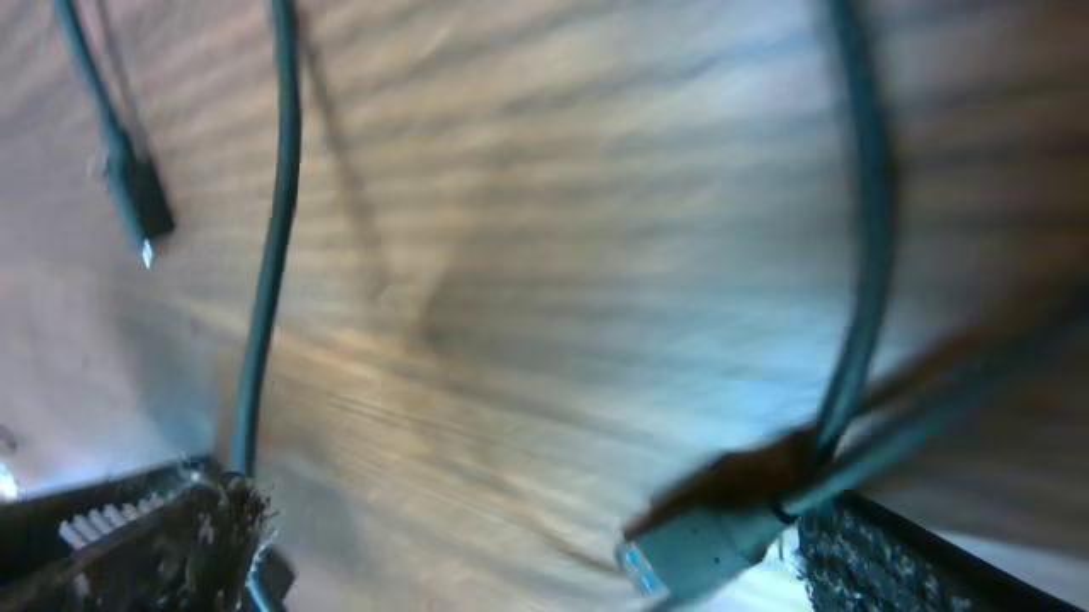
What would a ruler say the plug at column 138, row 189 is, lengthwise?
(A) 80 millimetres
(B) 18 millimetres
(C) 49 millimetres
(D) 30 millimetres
(D) 30 millimetres

